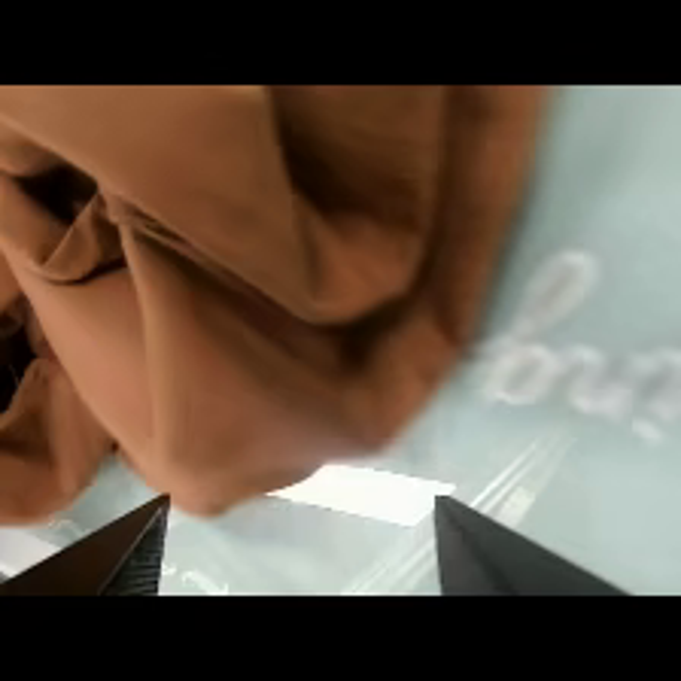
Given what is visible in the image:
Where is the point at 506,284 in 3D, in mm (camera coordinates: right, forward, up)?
(50, 167, 23)

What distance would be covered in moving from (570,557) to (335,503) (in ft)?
0.261

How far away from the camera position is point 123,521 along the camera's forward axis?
6.77 inches

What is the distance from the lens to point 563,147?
14.7cm

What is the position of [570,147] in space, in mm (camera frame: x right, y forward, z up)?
(57, 146, 48)

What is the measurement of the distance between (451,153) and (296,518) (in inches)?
5.73

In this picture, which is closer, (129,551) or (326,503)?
(129,551)

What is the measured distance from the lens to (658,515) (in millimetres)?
163

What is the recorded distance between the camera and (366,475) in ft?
0.730

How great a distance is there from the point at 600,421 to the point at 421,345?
0.047 meters

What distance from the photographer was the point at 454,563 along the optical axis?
7.03 inches

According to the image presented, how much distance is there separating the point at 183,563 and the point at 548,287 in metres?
0.225

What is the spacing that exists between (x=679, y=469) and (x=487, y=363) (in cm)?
4.9

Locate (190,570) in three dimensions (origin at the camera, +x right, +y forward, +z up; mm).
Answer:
(-49, 323, -89)

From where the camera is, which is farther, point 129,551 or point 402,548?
point 402,548

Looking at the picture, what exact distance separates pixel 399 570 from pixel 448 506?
52 mm

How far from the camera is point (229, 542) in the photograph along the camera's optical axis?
0.957 ft

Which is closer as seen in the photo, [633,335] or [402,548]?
[633,335]

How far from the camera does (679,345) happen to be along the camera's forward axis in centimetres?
14.6

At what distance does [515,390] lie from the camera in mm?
176

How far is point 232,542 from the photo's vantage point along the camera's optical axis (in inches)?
11.43
